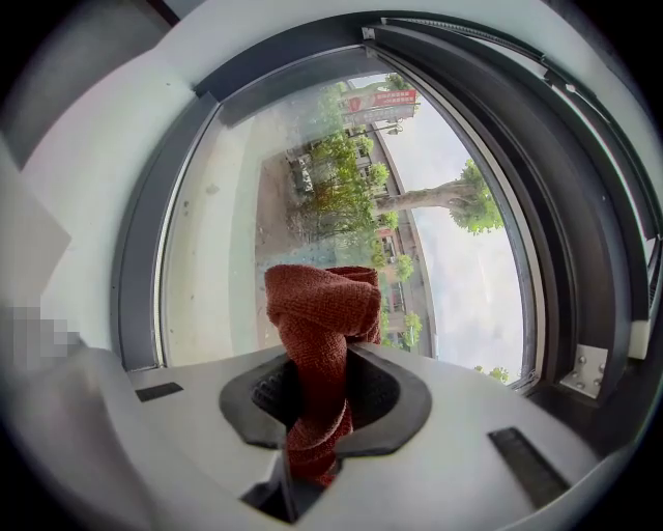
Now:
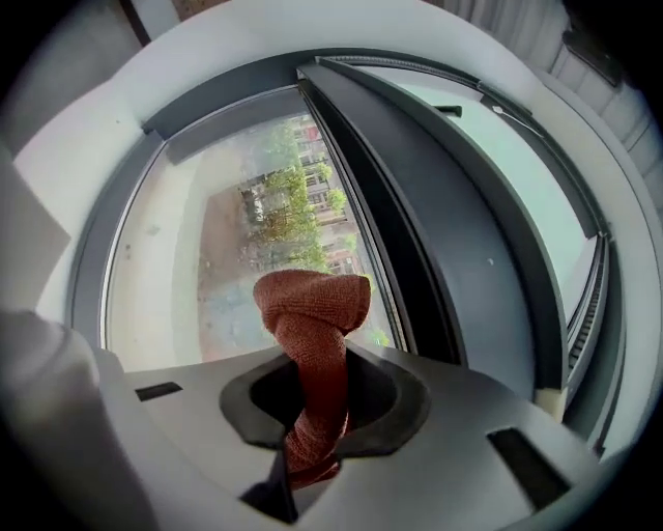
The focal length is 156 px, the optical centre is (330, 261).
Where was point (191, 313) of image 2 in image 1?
[246, 275]
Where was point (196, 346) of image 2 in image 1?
[252, 308]
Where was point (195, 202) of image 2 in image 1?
[248, 168]
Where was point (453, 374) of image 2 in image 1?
on the gripper
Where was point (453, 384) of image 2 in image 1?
on the gripper
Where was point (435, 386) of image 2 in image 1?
on the gripper
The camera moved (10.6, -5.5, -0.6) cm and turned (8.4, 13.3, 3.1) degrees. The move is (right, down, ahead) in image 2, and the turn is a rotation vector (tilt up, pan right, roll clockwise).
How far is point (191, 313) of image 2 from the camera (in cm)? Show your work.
Match in image 1: (246, 275)
Lens distortion: too large to triangulate
Estimated depth ~ 52.9 cm
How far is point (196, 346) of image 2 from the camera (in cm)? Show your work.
Match in image 1: (252, 308)
Lens distortion: too large to triangulate
Estimated depth ~ 49.6 cm
